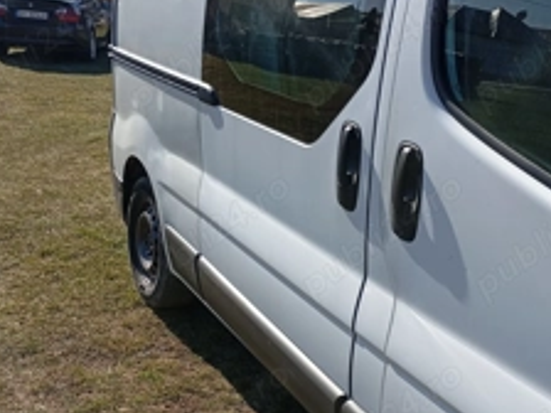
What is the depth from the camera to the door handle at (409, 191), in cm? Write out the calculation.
Edge pixels: (411, 142), (402, 240)
Physical size across the line of sight ~ 19.6 cm
Size in pixels = sqrt((411 - 402)**2 + (240 - 142)**2) = 98 px
Focal length ~ 790 px
Distance from the camera = focal length * physical size / size in pixels = 790 * 19.6 / 98 = 158.0 cm
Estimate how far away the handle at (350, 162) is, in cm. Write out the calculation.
Edge pixels: (351, 122), (346, 211)
Physical size across the line of sight ~ 19.8 cm
Size in pixels = sqrt((351 - 346)**2 + (211 - 122)**2) = 89 px
Distance from the camera = focal length * physical size / size in pixels = 790 * 19.8 / 89 = 175.8 cm
